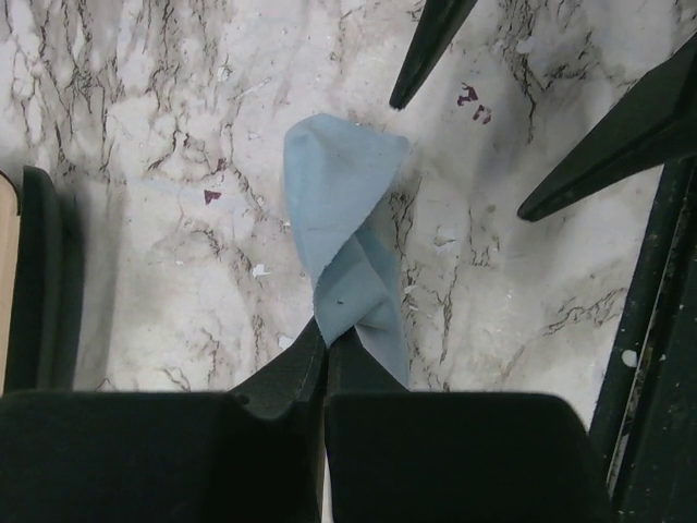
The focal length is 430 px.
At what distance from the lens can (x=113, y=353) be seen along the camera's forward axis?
0.766 ft

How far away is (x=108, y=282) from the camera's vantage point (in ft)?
0.758

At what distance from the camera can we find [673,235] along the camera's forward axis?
196 millimetres

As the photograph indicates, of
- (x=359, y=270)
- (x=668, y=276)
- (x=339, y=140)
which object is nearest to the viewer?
(x=359, y=270)

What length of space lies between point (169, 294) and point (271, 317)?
5.8 centimetres

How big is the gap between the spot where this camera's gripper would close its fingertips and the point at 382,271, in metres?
0.057

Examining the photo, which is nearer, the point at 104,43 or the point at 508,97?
the point at 508,97

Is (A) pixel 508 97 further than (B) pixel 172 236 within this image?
No

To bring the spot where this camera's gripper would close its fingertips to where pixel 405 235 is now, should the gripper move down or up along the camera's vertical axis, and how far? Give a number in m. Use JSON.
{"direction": "up", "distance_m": 0.034}

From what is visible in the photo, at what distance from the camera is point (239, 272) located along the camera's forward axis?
0.725 feet

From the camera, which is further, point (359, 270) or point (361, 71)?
point (361, 71)

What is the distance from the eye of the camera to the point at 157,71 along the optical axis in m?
0.220

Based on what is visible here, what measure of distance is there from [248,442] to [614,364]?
212mm

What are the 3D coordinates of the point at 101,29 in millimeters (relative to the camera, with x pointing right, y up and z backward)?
(-132, 125, -222)

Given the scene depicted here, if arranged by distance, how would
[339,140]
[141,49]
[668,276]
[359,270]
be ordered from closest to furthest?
[359,270] < [339,140] < [668,276] < [141,49]

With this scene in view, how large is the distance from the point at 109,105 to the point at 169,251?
0.275 feet

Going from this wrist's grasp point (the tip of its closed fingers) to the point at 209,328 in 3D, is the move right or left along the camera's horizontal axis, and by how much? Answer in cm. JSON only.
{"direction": "left", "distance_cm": 6.9}

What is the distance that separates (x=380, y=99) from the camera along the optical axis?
20.6cm

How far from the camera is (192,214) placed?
22.2 cm

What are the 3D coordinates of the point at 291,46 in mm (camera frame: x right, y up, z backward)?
(-30, 109, -210)

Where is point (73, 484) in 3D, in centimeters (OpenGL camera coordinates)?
(-1.9, -1.5, -2.9)

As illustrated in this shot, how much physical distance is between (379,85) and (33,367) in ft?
0.680

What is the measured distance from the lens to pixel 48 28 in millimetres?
226

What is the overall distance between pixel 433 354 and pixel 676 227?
0.127 m

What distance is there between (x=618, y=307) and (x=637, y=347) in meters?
0.023

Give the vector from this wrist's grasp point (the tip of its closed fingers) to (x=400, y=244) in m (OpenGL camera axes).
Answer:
(0.030, 0.030, -0.061)

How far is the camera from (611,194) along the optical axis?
0.196 m
